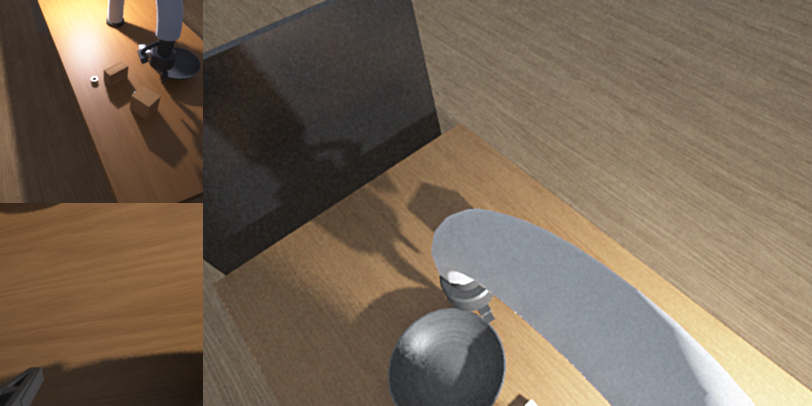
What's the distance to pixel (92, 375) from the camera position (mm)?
173 mm

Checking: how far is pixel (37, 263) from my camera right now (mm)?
152 mm

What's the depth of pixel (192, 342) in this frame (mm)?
151 mm

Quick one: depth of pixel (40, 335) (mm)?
169 mm

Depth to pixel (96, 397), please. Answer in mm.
179 mm

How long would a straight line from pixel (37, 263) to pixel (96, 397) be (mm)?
82 mm

